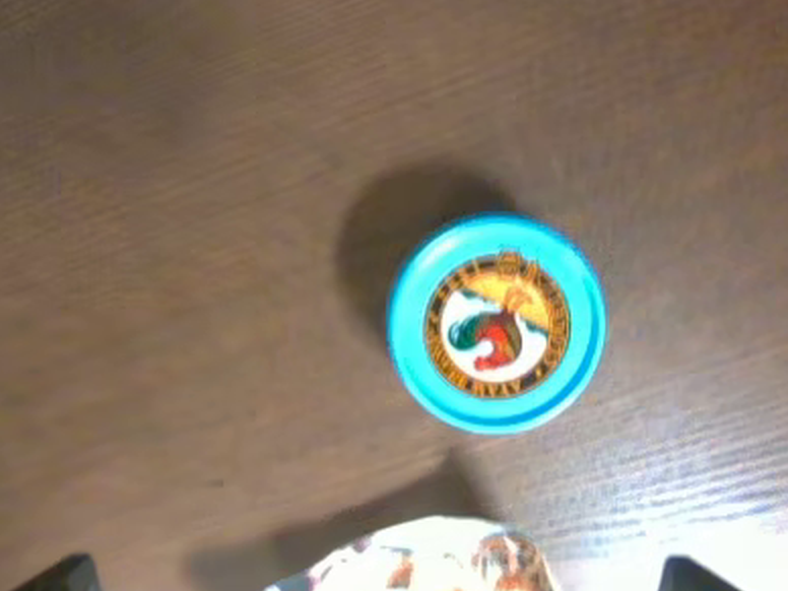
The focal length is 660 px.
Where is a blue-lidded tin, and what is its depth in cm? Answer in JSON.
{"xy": [496, 330], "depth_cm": 22.4}
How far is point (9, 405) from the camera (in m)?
0.264
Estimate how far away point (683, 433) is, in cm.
25.9
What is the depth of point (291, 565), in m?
0.271
